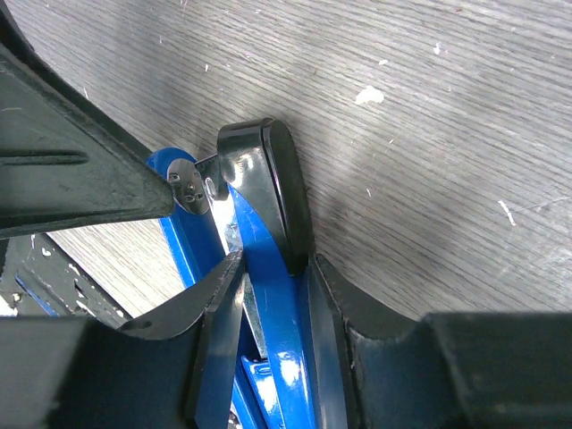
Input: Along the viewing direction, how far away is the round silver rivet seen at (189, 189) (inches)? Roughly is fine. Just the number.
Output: 6
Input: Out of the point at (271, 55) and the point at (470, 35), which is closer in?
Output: point at (470, 35)
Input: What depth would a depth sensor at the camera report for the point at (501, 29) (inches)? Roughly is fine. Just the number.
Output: 4
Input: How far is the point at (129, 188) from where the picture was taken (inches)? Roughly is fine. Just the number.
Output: 5
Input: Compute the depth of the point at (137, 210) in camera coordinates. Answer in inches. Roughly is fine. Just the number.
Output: 5
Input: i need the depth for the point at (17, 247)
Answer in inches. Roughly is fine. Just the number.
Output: 12
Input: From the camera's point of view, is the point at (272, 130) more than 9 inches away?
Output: no
